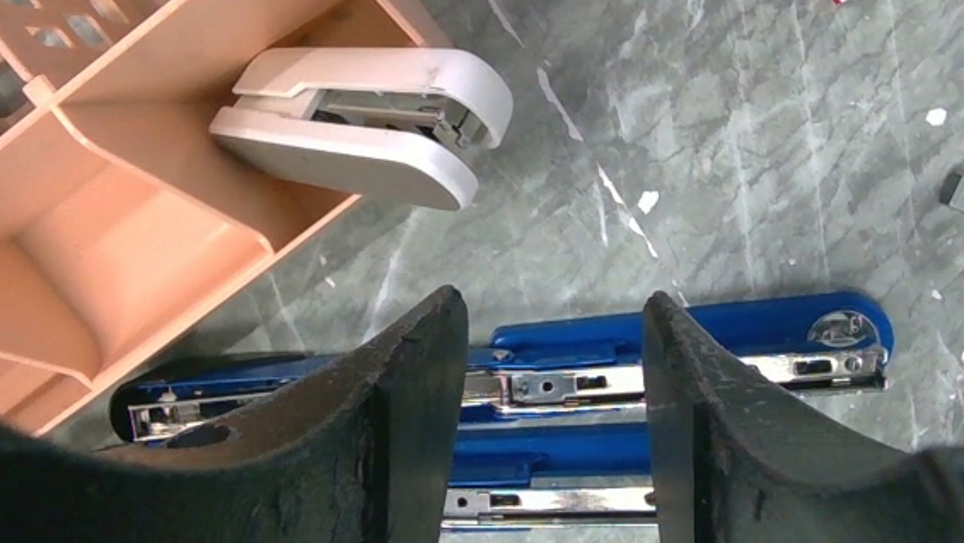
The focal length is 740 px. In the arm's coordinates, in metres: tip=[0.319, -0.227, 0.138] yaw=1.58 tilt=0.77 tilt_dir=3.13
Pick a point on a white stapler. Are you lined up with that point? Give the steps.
White stapler: pixel (359, 125)
Spot straight below the gripper: (563, 218)
Offset right in the image ≈ -0.059 m
Offset up in the image ≈ 0.035 m
Image right, in the arm's axes = (cos(yaw), sin(yaw)) = (cos(1.58), sin(1.58)) = (-0.009, 1.000)
Image up, in the arm's axes = (-sin(yaw), cos(yaw)) = (-1.000, -0.009)
Move = offset right × image right + offset up × image up = -0.059 × (-0.009, 1.000) + 0.035 × (-1.000, -0.009) = (-0.034, -0.059) m
Target = tip + move = (0.319, -0.227) + (-0.034, -0.059) = (0.285, -0.286) m
Length of the move = √((-0.034)² + (-0.059)²) = 0.068 m
Lined up (within 0.02 m)? 0.068 ≥ 0.02, so no
